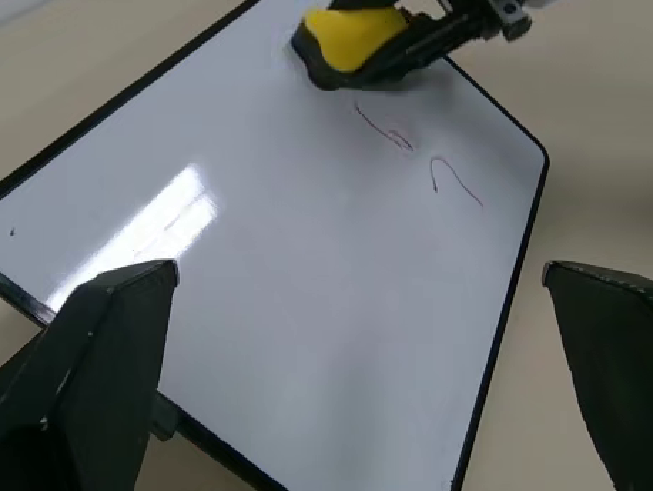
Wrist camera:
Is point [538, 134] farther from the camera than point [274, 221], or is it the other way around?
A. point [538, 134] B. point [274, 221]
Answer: A. point [538, 134]
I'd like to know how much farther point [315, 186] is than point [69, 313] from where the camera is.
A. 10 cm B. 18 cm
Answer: B. 18 cm
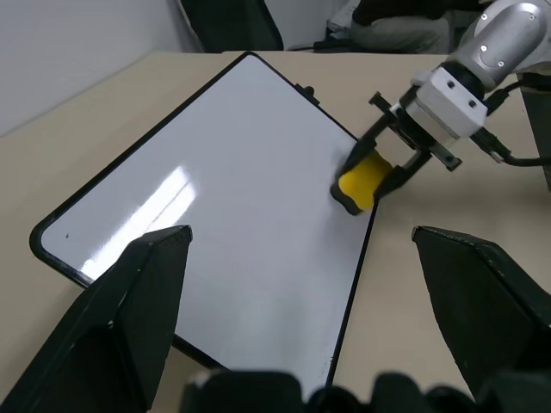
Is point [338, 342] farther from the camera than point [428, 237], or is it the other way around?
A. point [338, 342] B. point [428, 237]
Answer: A. point [338, 342]
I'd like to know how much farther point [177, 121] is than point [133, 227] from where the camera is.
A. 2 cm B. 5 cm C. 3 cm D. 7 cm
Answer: B. 5 cm
